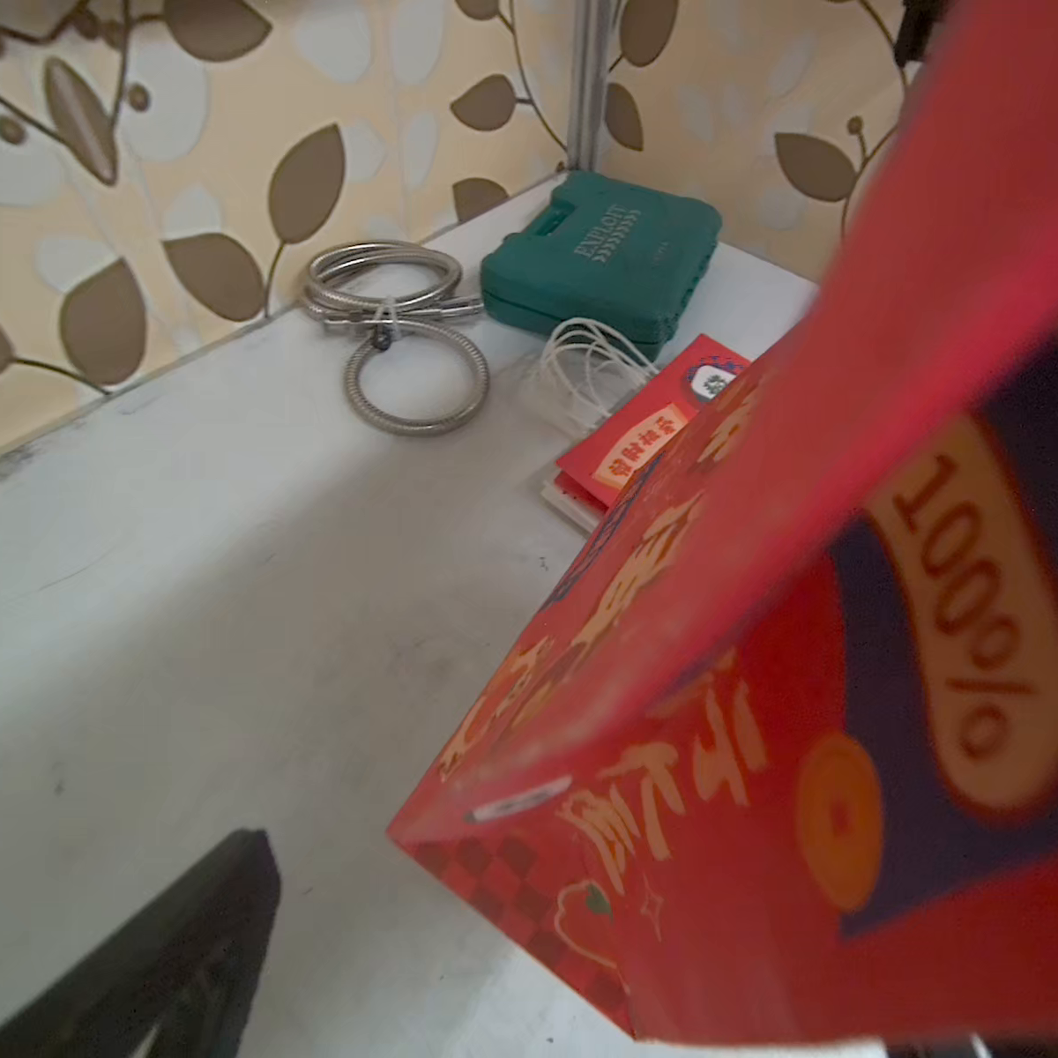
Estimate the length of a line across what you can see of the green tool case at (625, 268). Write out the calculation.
Physical span ≈ 19.4 cm
Edge pixels: (506, 237), (695, 286)
Span in pixels = √((695 − 506)² + (286 − 237)²) = 195 px
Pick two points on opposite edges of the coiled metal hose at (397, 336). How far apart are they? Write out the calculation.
Physical span ≈ 13.5 cm
Edge pixels: (350, 358), (479, 299)
Span in pixels = √((479 − 350)² + (358 − 299)²) = 142 px
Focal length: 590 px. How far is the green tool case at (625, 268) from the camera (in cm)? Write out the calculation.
Distance from the camera = focal length × physical span ÷ span in pixels = 590 × 19.4 ÷ 195 = 58.7 cm
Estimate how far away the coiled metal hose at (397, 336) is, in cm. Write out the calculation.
Distance from the camera = focal length × physical span ÷ span in pixels = 590 × 13.5 ÷ 142 = 56.1 cm
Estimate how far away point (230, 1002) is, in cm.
8.3
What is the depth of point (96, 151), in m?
0.442
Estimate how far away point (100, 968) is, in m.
0.065
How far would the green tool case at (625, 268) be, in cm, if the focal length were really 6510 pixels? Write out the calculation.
Distance from the camera = focal length × physical span ÷ span in pixels = 6510 × 19.4 ÷ 195 = 647.7 cm
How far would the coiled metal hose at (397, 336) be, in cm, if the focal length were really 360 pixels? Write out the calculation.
Distance from the camera = focal length × physical span ÷ span in pixels = 360 × 13.5 ÷ 142 = 34.2 cm
